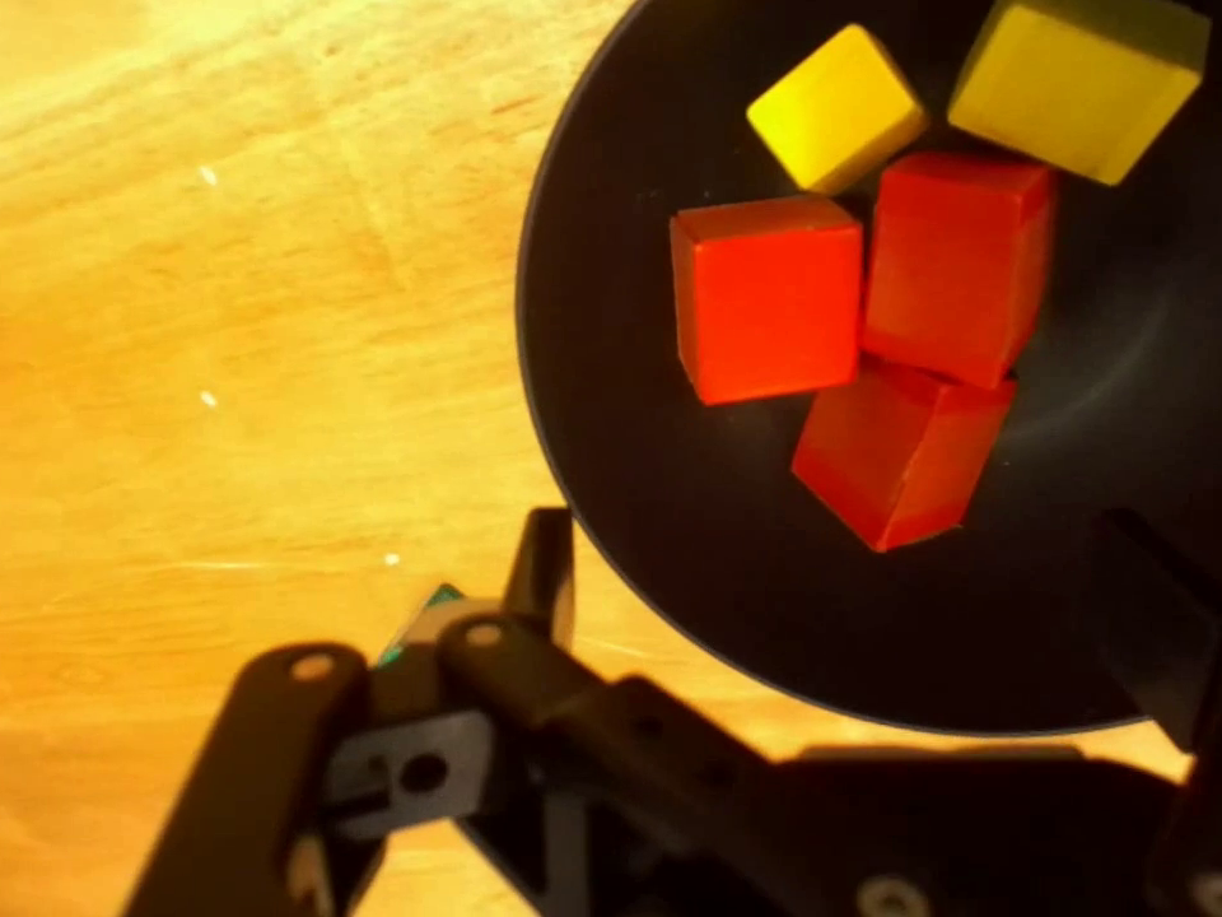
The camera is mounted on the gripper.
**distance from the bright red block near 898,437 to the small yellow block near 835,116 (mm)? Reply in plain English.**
Roughly 67 millimetres in a straight line.

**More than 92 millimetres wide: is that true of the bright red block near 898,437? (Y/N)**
N.

